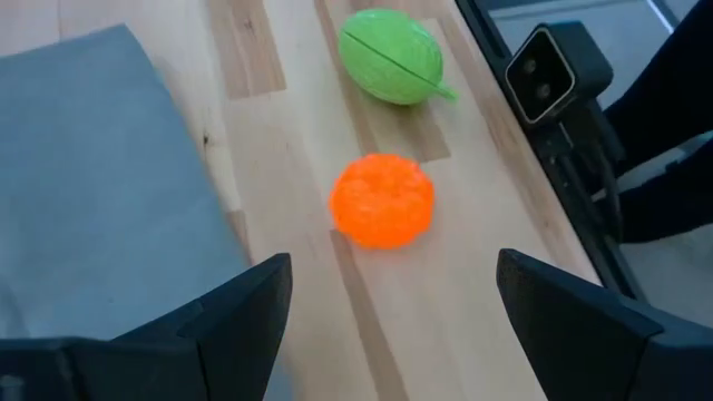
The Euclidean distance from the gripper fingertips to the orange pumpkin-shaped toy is 6.7 centimeters.
